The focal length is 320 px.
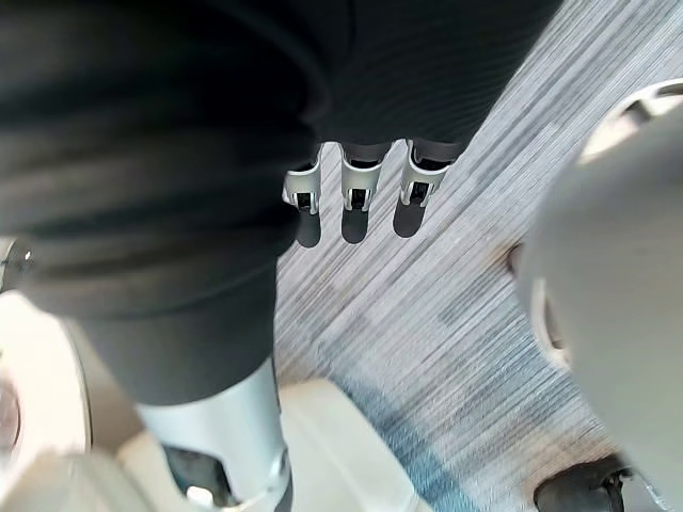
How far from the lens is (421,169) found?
12.6 centimetres

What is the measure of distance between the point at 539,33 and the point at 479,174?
1.657ft

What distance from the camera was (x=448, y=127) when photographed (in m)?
0.085

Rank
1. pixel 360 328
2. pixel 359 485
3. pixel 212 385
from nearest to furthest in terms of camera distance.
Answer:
1. pixel 212 385
2. pixel 359 485
3. pixel 360 328

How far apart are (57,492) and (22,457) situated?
0.485m

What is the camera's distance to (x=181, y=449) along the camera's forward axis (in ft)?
0.238

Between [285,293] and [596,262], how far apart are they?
0.563m

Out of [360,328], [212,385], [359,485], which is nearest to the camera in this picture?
[212,385]

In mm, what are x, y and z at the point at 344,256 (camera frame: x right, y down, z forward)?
(21, -24, 609)

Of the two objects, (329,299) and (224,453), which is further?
(329,299)

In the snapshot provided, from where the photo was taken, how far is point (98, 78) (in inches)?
1.67

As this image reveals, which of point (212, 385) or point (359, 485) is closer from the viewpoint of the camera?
point (212, 385)

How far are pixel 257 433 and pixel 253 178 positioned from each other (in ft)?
0.196

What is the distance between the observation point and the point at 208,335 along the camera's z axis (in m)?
0.065

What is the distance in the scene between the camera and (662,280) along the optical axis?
10.8 centimetres

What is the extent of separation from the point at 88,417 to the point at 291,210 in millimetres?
699

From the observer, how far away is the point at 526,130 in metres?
0.497

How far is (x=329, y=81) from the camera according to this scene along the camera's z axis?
0.212 feet

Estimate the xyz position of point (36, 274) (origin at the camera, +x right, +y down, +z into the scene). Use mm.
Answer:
(-50, 1, 55)

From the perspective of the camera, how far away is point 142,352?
0.062 m

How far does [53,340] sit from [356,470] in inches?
22.53

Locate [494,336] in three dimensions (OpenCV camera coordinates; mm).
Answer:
(255, 106, 512)

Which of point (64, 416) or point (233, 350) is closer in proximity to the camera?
point (233, 350)
